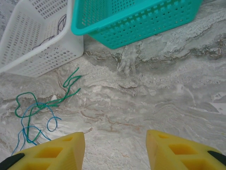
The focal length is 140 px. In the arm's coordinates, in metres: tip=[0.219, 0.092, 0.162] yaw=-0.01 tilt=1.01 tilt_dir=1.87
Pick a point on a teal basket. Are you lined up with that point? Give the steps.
Teal basket: at (141, 21)
Where the gripper would land, going straight down: (157, 149)
Error right in the picture ≈ 0.019 m, after correcting for the viewing angle (in raw pixels, the point is left of the landing spot)
Error up in the picture ≈ 0.201 m
Picture right, in the arm's axes = (cos(yaw), sin(yaw)) = (cos(-0.01), sin(-0.01)) = (1.000, -0.010)
Picture up, in the arm's axes = (-sin(yaw), cos(yaw)) = (0.010, 1.000)
Move = error right × picture right + error up × picture up = 0.019 × (1.000, -0.010) + 0.201 × (0.010, 1.000) = (0.021, 0.201) m
Goal = tip + move = (0.219, 0.092) + (0.021, 0.201) = (0.240, 0.293) m
Distance to move = √(0.021² + 0.201²) = 0.202 m
Lined up (within 0.02 m)? 0.202 ≥ 0.02, so no
